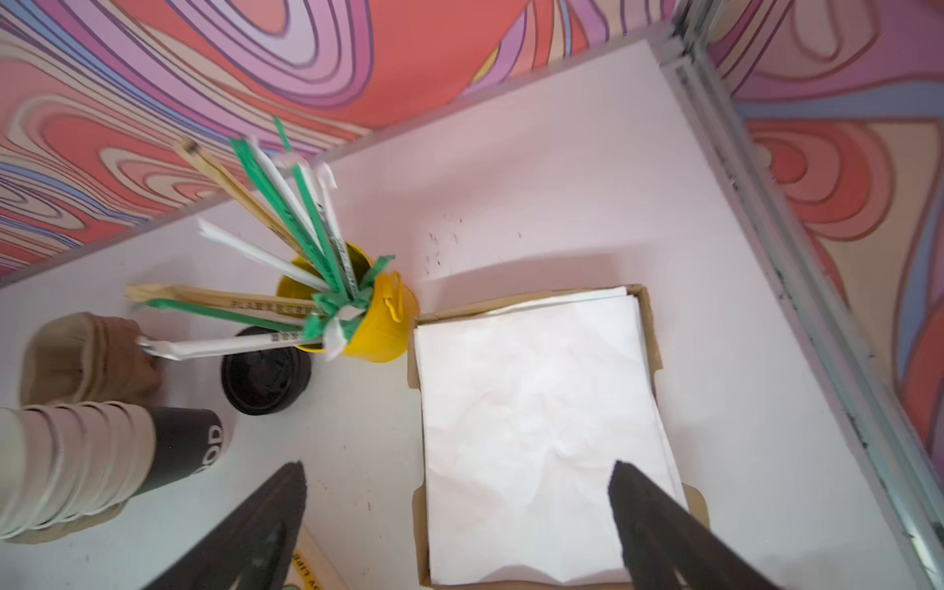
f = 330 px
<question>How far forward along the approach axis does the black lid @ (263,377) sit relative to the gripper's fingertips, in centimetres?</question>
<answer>23.6 cm forward.</answer>
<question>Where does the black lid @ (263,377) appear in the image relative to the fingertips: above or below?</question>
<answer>In the image, the black lid @ (263,377) is above the fingertips.</answer>
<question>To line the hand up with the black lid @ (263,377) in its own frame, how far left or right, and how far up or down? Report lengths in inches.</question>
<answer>Aligning the claw with the black lid @ (263,377) in the gripper's own frame takes 8.8 in left and 6.4 in down.</answer>
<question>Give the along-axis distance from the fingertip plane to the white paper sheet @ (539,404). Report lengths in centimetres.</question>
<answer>Something like 16.0 cm.</answer>
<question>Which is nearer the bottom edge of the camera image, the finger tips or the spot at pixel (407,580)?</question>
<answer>The spot at pixel (407,580) is closer to the bottom edge than the finger tips.</answer>
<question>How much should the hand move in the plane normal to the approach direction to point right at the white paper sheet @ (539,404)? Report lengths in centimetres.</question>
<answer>It's 7.2 cm right and 12.5 cm down in the gripper's frame.</answer>
